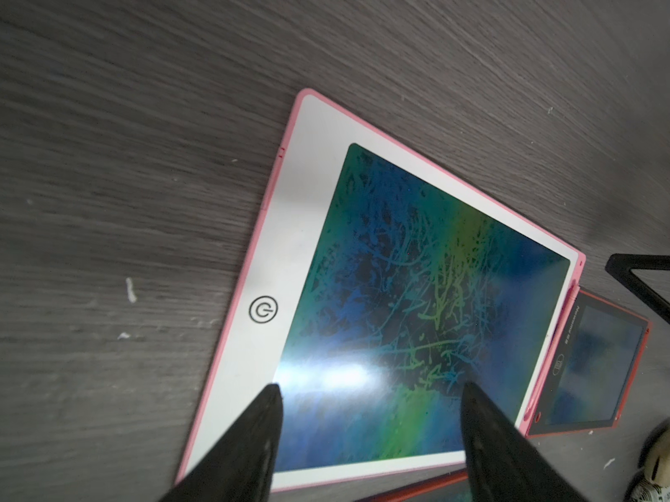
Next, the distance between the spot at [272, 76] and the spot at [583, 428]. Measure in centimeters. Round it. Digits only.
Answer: 45
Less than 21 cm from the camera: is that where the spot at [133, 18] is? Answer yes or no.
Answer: yes
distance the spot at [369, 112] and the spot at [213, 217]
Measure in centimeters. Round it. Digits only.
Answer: 9
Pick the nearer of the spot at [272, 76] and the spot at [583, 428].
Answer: spot at [272, 76]
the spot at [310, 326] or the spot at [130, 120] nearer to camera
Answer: spot at [130, 120]
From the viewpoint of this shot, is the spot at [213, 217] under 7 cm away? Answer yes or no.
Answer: no
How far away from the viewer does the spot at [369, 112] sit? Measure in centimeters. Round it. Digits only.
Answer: 14
